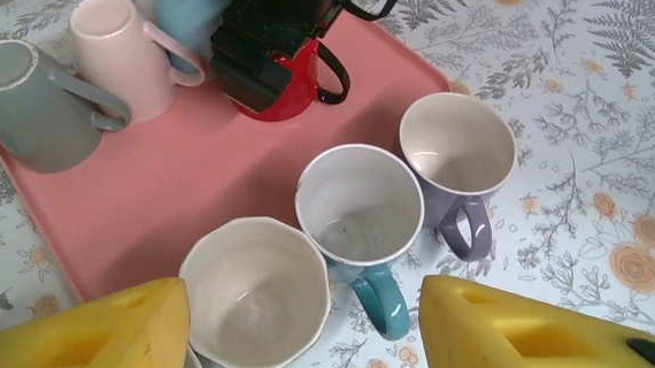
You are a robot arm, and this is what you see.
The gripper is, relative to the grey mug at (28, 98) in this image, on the right.
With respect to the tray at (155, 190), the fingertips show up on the right side of the frame.
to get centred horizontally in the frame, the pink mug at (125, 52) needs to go right.
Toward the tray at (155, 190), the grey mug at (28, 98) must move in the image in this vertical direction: down.
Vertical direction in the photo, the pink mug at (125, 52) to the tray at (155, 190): down.
